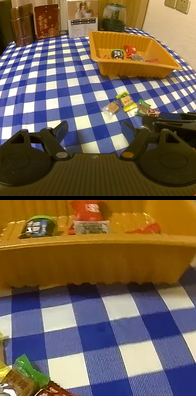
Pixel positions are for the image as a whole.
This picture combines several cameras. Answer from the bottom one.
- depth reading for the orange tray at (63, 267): 23.7cm
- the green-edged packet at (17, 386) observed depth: 16.3cm
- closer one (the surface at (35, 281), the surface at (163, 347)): The surface at (163, 347)
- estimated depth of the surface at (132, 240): 20.0cm
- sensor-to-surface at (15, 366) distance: 17.7cm
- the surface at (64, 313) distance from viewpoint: 23.2cm
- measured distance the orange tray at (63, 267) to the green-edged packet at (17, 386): 11.4cm
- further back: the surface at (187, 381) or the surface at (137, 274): The surface at (137, 274)
